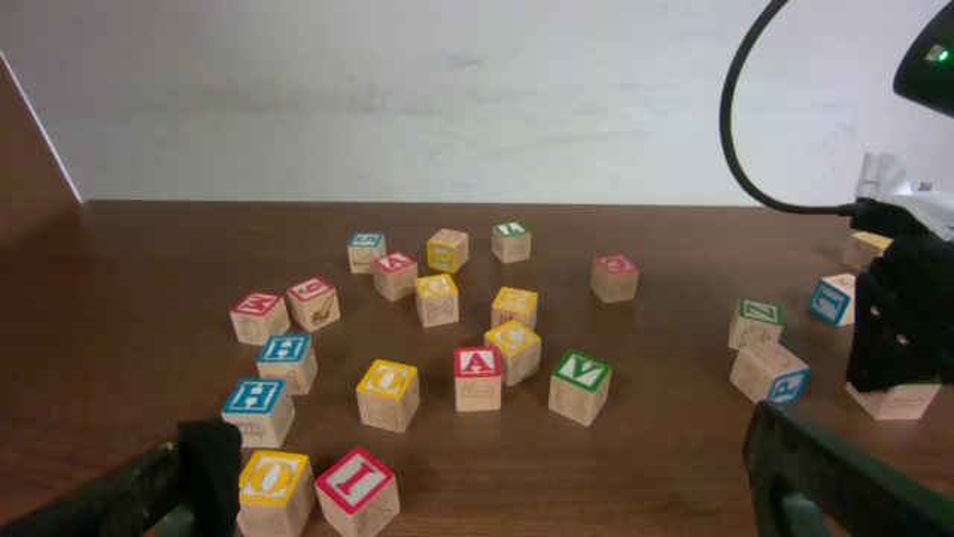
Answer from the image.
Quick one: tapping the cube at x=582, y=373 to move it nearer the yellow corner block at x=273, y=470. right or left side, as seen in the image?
right
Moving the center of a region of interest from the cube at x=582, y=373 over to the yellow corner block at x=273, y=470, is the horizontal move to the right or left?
left
